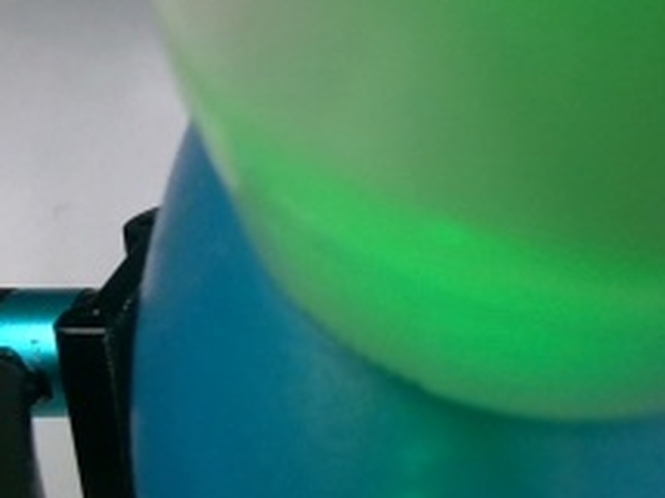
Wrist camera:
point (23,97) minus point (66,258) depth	39 mm
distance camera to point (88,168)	256 mm
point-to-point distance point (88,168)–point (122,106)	31 mm
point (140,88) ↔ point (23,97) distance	50 mm
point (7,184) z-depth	256 mm
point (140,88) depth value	274 mm
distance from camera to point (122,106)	269 mm
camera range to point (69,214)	246 mm
